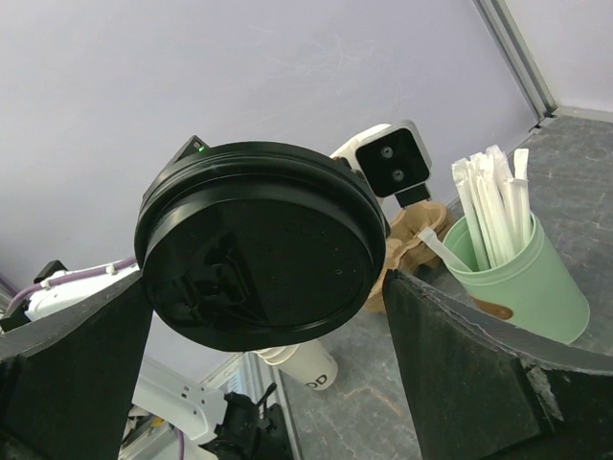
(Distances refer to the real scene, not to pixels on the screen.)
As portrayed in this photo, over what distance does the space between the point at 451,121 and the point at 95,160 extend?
67.3 centimetres

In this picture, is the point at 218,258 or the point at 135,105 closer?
the point at 218,258

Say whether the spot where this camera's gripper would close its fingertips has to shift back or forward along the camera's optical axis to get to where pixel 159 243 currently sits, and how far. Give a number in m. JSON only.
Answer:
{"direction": "back", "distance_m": 0.030}

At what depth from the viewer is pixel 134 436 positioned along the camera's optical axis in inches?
38.05

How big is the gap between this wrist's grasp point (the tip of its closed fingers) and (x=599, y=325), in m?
0.500

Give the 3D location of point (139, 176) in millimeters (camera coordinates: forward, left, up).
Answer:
(727, 304, 97)

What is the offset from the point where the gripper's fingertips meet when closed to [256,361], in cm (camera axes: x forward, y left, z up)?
(71.6, 9.3, -26.0)

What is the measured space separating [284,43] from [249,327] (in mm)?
663

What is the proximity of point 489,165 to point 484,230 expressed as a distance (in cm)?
7.9

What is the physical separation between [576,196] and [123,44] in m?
0.735

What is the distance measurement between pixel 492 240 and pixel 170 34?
56.8cm

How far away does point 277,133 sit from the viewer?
0.760m

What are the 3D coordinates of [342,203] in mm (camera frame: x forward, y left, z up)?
(125, -10, 8)

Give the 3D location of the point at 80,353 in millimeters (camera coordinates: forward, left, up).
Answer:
(88, 50, -28)

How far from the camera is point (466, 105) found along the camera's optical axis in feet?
2.711

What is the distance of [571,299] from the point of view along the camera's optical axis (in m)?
0.490

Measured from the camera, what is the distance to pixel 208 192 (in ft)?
0.380

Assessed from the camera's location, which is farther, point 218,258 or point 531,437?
point 218,258

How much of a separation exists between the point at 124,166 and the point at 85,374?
0.698 m

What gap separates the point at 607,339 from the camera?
482 millimetres

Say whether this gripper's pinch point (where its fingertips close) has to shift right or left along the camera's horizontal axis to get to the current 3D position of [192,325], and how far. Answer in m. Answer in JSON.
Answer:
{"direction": "left", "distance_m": 0.025}

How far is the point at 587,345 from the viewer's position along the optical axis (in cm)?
49.0

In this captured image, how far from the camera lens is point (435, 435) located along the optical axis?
106mm

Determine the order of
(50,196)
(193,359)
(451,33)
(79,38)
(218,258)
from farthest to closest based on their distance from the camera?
1. (193,359)
2. (451,33)
3. (50,196)
4. (79,38)
5. (218,258)

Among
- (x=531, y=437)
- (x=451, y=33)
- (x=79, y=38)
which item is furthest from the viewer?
(x=451, y=33)

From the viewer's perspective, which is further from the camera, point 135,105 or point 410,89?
point 410,89

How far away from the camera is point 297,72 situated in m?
0.726
